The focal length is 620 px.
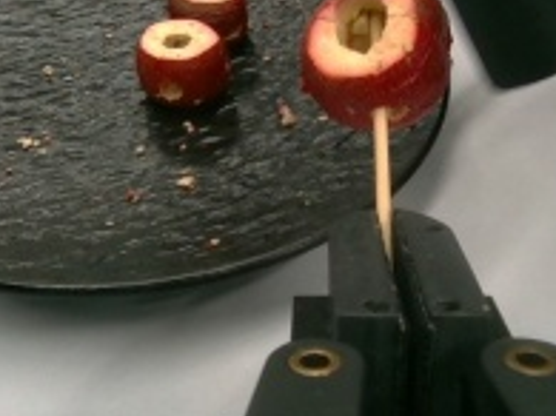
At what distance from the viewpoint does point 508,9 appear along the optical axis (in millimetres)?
95

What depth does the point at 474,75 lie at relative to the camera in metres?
0.247

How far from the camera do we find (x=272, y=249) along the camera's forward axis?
0.156m

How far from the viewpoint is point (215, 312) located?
0.552 ft

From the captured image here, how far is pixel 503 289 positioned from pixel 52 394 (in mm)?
124

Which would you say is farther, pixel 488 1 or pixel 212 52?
pixel 212 52

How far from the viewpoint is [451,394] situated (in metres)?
0.075

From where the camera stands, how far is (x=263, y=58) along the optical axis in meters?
0.231

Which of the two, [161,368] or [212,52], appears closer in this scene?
[161,368]

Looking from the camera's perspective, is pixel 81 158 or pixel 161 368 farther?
pixel 81 158

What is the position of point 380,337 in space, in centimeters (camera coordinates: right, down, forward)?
(1.3, 1.6, 7.7)

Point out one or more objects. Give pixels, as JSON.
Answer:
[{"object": "thin wooden skewer", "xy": [383, 172]}]

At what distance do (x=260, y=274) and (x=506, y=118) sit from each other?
11.7 centimetres

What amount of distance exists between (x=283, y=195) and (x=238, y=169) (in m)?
0.020

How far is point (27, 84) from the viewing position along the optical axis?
0.706 feet

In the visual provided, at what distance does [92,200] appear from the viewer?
178 millimetres

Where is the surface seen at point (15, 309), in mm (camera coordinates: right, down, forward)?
(-70, 27, 168)

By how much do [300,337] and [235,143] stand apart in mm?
121
